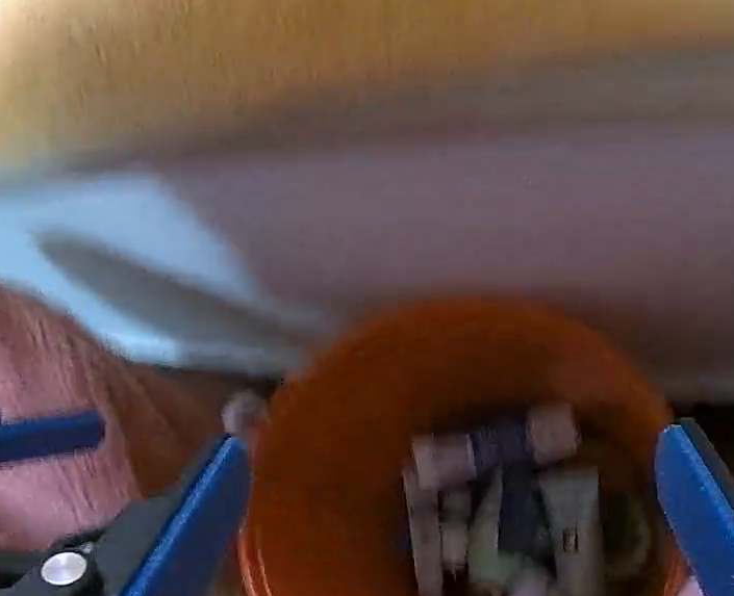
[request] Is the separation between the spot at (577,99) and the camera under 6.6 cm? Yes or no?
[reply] No.
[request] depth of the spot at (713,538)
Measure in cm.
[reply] 7.8 cm.
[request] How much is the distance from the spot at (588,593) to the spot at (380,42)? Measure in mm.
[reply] 376 mm.
